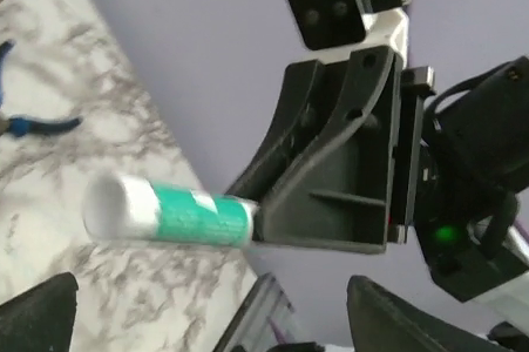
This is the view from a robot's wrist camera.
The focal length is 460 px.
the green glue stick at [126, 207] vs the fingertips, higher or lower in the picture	Higher
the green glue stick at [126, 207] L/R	Left
